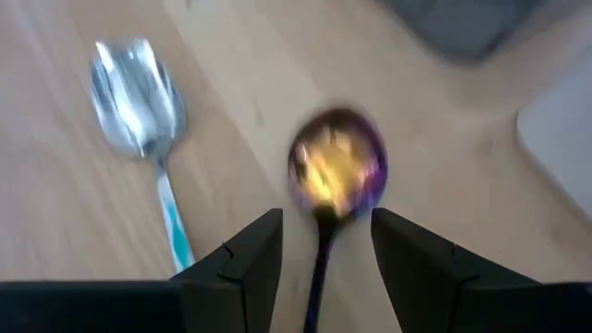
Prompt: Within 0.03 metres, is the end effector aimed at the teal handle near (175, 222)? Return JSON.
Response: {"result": false}

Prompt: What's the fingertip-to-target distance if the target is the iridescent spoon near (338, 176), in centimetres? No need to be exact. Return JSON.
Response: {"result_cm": 2}

